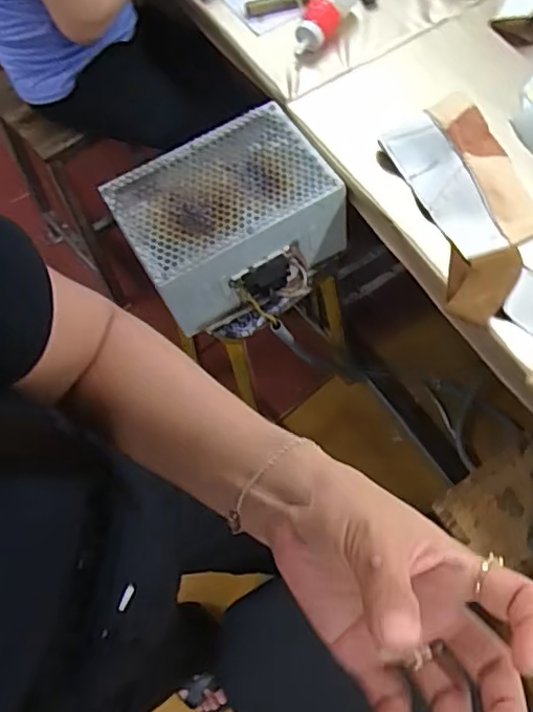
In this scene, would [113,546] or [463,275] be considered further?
[463,275]

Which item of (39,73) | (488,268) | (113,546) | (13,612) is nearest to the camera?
(13,612)

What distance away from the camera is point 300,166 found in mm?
881

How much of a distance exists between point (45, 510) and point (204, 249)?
19.27 inches

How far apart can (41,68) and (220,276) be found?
56.0cm

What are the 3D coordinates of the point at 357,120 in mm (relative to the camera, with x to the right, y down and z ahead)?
(137, -350, 886)

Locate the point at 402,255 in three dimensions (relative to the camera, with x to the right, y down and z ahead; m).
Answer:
(0.192, -0.142, 0.836)

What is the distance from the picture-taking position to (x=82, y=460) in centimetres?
43.1

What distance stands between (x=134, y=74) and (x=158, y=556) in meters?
0.926

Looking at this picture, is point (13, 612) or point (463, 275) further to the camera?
point (463, 275)

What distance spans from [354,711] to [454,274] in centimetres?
60.7

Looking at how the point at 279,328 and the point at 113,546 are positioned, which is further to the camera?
the point at 279,328

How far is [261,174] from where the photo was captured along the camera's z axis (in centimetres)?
89.2

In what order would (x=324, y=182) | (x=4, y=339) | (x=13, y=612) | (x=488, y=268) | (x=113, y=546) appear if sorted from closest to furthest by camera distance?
1. (x=4, y=339)
2. (x=13, y=612)
3. (x=113, y=546)
4. (x=488, y=268)
5. (x=324, y=182)

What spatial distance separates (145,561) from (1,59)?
954 millimetres

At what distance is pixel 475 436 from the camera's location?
1408 millimetres

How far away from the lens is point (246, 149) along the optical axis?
0.910m

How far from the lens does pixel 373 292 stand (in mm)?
1512

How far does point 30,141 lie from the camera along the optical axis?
1233mm

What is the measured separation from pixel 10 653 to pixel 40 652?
19 mm

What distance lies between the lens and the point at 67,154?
1238 millimetres

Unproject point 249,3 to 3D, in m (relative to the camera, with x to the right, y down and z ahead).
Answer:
(-0.025, -0.580, 0.998)

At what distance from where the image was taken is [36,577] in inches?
16.48
